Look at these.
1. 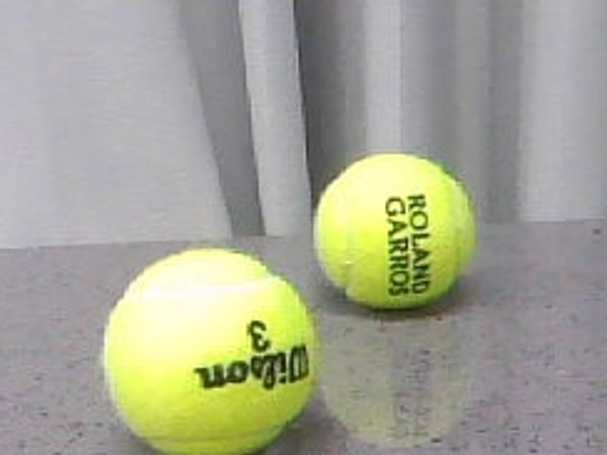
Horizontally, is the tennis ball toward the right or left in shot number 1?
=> left
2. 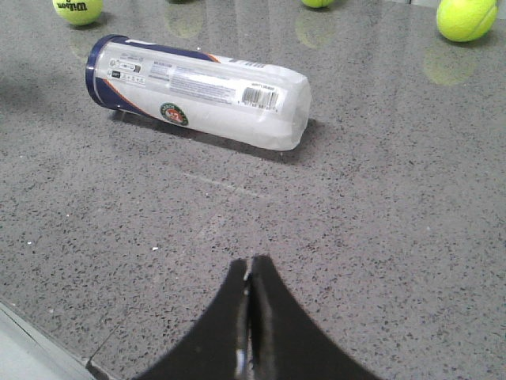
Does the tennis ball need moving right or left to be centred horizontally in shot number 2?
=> left
